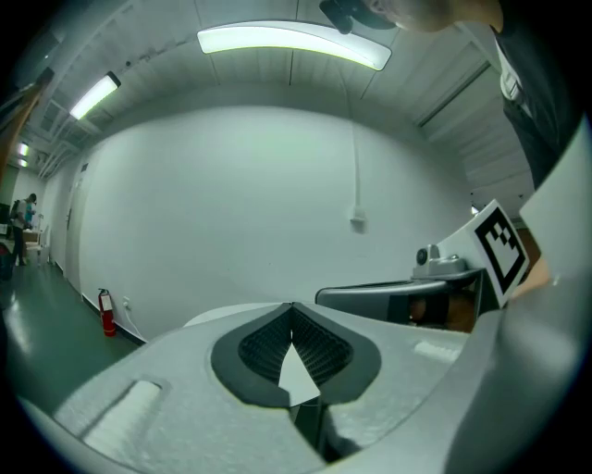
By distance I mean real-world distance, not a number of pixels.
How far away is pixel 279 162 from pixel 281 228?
0.43 meters

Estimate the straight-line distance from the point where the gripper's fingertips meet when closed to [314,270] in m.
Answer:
0.73

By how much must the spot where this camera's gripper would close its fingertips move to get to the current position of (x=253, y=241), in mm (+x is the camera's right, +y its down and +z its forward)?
(-252, -23, 689)

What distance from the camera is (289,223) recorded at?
82.1 centimetres

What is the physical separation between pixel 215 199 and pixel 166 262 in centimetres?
56.2

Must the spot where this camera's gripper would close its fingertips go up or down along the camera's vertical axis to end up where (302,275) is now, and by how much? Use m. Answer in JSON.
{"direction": "down", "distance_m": 0.181}

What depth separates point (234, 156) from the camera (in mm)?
826

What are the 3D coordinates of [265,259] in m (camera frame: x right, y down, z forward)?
(-0.178, 0.138, 0.797)

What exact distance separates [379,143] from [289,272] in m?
1.25

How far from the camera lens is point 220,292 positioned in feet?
2.51

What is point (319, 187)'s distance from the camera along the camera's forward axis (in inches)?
33.55

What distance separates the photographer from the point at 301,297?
0.80 m

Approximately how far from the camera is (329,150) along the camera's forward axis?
2.886ft

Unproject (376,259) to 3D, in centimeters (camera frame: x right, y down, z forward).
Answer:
(54.4, 16.0, 86.0)

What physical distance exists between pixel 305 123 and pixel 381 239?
1013 millimetres

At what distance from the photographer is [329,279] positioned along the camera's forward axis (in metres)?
0.82

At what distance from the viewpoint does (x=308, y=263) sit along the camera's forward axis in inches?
32.12

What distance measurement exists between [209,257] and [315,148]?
1006 mm

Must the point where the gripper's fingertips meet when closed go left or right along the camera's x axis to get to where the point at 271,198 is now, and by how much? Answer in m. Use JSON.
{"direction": "left", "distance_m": 0.153}

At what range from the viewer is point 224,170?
0.81m

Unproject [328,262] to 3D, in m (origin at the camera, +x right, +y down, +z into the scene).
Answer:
(0.203, 0.161, 0.827)

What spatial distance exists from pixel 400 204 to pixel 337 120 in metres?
0.83
